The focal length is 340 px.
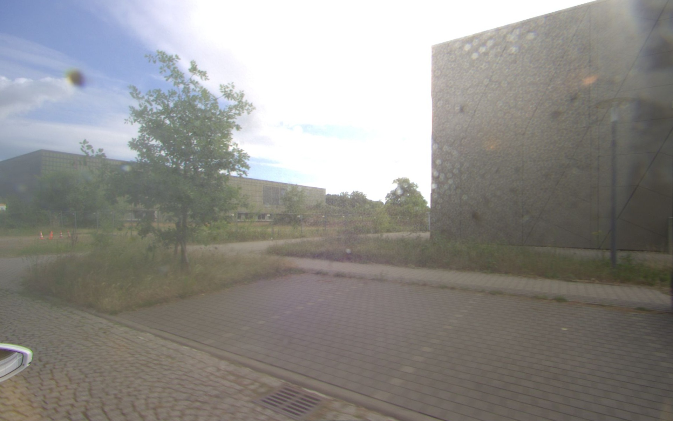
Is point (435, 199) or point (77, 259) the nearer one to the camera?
point (77, 259)

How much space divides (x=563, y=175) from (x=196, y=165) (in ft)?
47.8

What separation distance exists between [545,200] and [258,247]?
44.0ft

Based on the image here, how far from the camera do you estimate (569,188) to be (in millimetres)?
14637

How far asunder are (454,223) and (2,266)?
17676 millimetres

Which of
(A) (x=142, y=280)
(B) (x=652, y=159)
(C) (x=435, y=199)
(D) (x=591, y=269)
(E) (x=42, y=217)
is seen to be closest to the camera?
(A) (x=142, y=280)

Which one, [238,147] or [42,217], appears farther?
[42,217]

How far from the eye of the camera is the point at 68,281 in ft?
24.9

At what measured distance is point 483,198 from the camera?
16493 mm

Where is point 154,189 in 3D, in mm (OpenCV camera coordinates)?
(-4435, -641, 8374)

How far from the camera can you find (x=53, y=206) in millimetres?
36529

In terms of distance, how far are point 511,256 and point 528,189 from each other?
741 centimetres

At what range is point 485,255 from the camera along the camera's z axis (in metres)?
9.75

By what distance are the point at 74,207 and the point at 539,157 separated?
140 feet

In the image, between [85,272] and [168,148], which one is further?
[168,148]

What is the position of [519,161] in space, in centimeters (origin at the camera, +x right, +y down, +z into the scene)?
(833, -242, 1565)

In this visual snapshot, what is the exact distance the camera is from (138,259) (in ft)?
34.0

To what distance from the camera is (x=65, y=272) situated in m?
7.40

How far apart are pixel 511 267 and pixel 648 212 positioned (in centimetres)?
846

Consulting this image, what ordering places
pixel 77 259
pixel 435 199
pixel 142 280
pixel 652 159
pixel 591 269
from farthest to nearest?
pixel 435 199, pixel 652 159, pixel 77 259, pixel 591 269, pixel 142 280

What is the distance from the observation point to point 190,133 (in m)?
8.47

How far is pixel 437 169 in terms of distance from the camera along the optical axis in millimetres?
17714

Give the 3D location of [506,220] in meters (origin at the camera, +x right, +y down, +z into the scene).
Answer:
(7.87, 0.15, 15.95)
